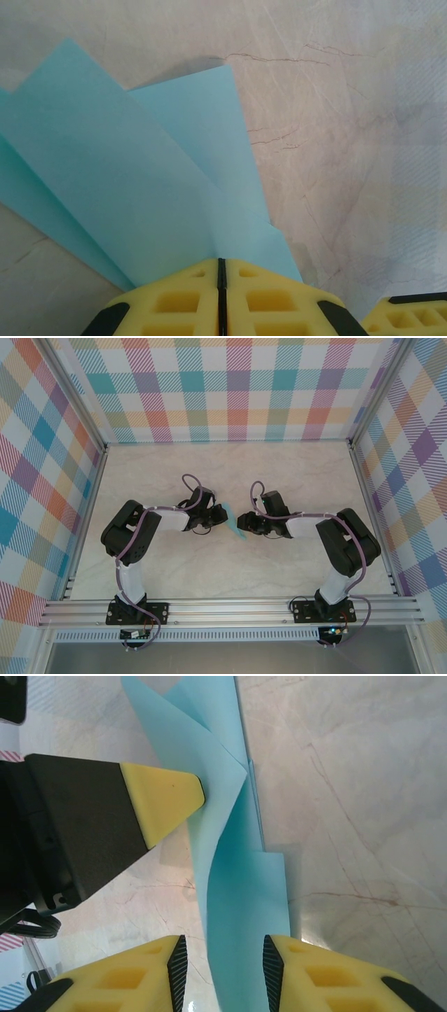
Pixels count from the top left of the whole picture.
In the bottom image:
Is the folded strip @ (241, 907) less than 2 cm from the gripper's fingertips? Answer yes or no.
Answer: No
